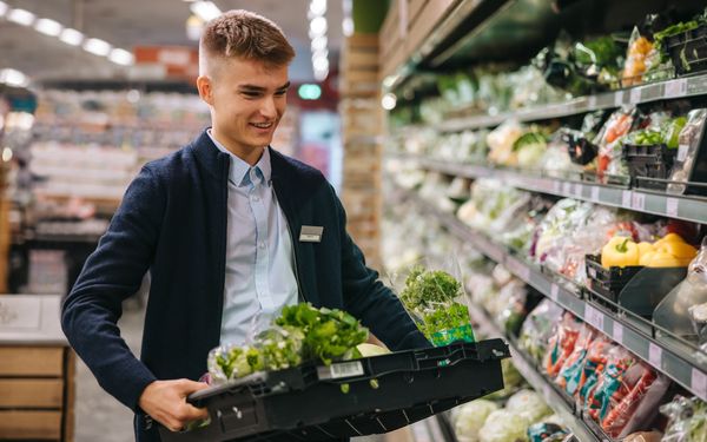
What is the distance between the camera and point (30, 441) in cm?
383

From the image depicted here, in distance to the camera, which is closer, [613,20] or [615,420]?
[615,420]

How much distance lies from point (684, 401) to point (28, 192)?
8.35 meters

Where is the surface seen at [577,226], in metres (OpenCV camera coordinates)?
(0.79, 0.02, 3.15)

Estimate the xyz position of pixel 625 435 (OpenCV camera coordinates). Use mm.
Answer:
(696, 550, 2307)

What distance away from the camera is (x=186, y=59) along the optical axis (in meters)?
15.6

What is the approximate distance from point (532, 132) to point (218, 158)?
2.51 m

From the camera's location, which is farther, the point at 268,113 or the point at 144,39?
the point at 144,39

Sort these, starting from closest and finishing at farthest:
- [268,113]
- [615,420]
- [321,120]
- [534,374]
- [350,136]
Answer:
[268,113] < [615,420] < [534,374] < [350,136] < [321,120]

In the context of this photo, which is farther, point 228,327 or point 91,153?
point 91,153

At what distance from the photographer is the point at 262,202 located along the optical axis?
2.14m

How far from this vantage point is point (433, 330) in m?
2.08

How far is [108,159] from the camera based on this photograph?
952cm

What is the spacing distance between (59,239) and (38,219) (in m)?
0.35

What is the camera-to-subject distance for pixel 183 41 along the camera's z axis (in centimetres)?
2328

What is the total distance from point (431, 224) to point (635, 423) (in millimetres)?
4961

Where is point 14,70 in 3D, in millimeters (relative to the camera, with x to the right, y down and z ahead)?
(-10706, -4767, 28438)

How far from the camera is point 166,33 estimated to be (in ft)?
70.6

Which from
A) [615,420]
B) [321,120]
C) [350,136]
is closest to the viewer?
[615,420]

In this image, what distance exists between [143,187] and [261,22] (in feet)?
1.48

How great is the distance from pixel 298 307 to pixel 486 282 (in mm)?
3136

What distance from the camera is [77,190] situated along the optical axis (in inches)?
371

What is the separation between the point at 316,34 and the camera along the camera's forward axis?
750 inches
